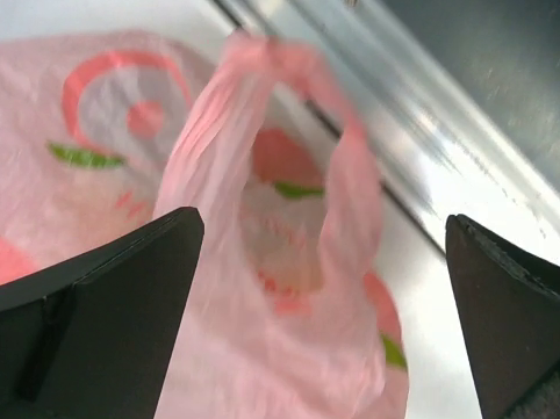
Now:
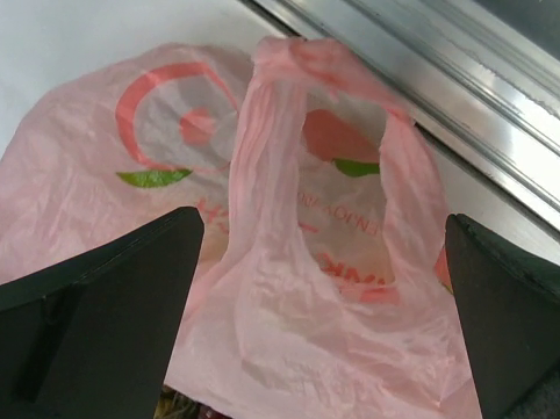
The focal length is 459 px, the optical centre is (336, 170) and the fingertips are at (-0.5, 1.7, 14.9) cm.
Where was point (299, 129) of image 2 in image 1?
[254, 131]
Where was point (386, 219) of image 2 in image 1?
[323, 231]
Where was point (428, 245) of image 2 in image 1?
[360, 260]
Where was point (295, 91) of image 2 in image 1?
[260, 89]
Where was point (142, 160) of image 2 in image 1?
[77, 137]
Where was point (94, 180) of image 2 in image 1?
[20, 143]
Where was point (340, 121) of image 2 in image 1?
[288, 142]
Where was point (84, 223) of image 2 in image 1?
out of view
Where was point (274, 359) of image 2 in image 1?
[190, 363]
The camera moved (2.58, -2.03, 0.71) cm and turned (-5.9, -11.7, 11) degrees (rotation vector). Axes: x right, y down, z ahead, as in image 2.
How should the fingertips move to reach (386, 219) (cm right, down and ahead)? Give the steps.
Match in image 1: (323, 231)
Lens distortion: small
Without the rotation = (323, 231) rotated by (5.9, 11.7, -11) degrees = (424, 176)
Parallax in y = 176 - 219 = -43 px
Pixels from centre = 176 - 170 = 6 px
Depth = (focal length * move down - pixels from centre * move ahead) / parallax = (459 * (-2.03) - 6 * 0.71) / (-43) = (-931.77 - 4.26) / (-43) = -936.03 / (-43) = 21.8 cm
Right of the camera = (x - centre x) * depth / focal length = (386 - 336) * 21.8 / 459 = 2.4 cm
Down from the camera = (y - centre y) * depth / focal length = (219 - 170) * 21.8 / 459 = 2.3 cm
Offset = (right, down, depth) - fingertips = (2.4, 2.3, 21.8) - (-0.5, 1.7, 14.9) = (2.9, 0.6, 6.9) cm
If I closed now, would that point be between the fingertips? no
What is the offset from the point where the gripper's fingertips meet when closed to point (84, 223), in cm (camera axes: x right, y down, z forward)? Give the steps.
Match in image 1: out of view, so can't triangulate
Depth: about 28.2 cm
Right of the camera: about -15.7 cm
Down from the camera: about 3.3 cm
Offset = (right, down, depth) - fingertips = (-15.7, 3.3, 28.2) - (-0.5, 1.7, 14.9) = (-15.2, 1.6, 13.3) cm
If I closed now, would that point be between the fingertips? no
